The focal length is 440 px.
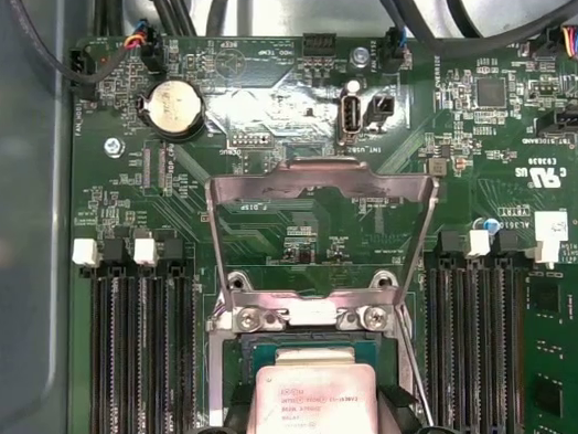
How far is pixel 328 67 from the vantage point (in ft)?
0.568

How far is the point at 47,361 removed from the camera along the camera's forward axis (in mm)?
151

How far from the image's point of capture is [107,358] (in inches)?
6.24

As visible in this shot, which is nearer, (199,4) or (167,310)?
(167,310)

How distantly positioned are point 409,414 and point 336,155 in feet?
0.310

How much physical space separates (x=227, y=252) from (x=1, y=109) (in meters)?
0.084

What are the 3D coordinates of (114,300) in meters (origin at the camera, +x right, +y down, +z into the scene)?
(-0.064, 0.031, 0.160)

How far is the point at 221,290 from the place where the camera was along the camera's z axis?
162 millimetres

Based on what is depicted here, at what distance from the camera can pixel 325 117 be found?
0.171 m

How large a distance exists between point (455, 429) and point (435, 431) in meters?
0.057

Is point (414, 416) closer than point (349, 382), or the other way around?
point (414, 416)

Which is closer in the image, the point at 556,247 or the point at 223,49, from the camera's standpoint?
the point at 556,247

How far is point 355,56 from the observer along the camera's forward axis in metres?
0.173

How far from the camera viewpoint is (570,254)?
0.551 feet

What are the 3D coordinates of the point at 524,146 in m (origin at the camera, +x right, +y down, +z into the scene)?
(0.093, -0.028, 0.172)

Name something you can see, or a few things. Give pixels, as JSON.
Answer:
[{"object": "cpu cover", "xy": [322, 179]}]

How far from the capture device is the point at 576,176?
0.171 meters

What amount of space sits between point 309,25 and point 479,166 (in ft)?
0.300
